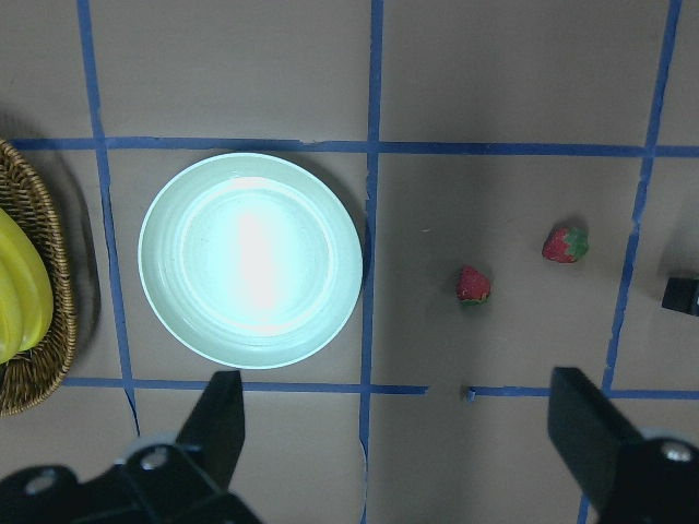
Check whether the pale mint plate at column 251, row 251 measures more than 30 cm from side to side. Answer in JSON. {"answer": false}
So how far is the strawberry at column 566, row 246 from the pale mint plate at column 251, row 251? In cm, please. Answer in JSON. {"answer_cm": 28}
